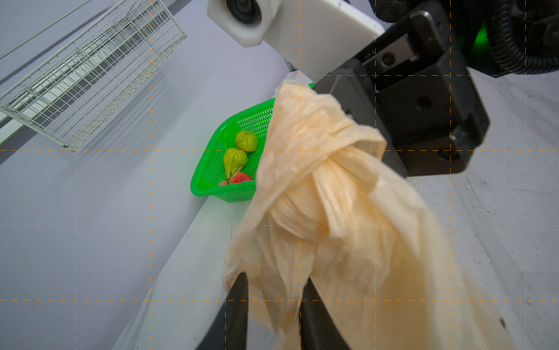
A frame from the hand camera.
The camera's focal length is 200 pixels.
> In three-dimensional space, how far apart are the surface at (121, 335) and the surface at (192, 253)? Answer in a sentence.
It comes to 230 mm.
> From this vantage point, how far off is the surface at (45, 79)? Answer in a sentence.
It's about 337 mm away.
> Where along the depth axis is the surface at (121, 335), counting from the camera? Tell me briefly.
Approximately 460 mm.
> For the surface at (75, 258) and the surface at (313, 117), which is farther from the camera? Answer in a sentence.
The surface at (75, 258) is the more distant one.
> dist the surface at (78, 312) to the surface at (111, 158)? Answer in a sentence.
I get 315 mm.
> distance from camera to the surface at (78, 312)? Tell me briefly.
Around 420 mm.
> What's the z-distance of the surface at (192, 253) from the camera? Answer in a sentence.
I'd say 493 mm.
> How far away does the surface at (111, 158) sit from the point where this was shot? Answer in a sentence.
I'd estimate 436 mm.
